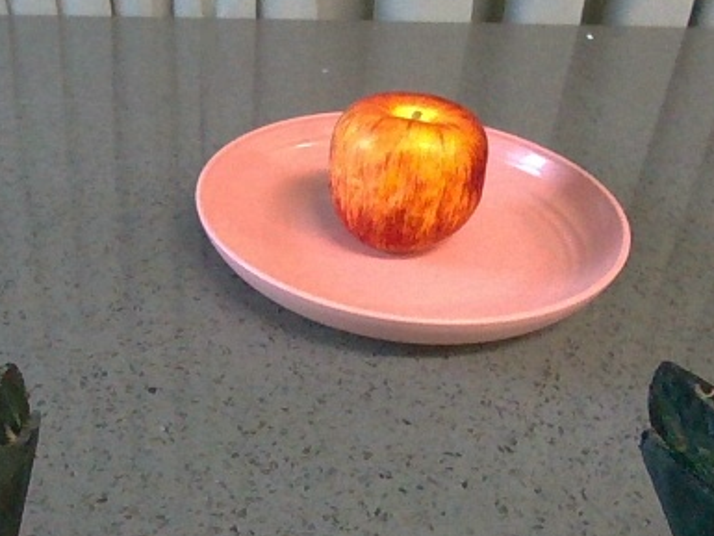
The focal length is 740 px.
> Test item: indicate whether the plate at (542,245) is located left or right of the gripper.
Right
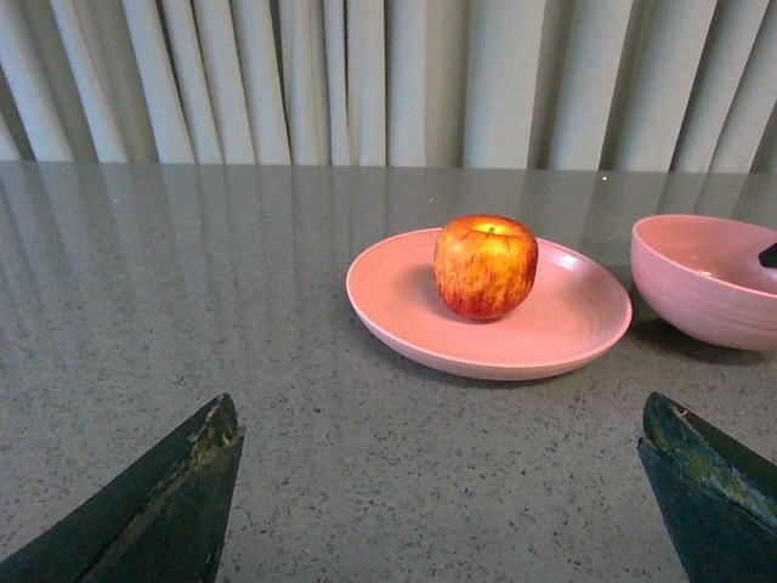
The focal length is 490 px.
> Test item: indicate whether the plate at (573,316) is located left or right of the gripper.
Right
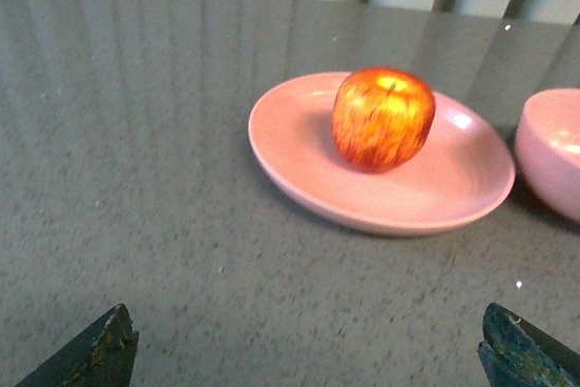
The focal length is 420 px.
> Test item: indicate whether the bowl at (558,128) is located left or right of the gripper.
Right
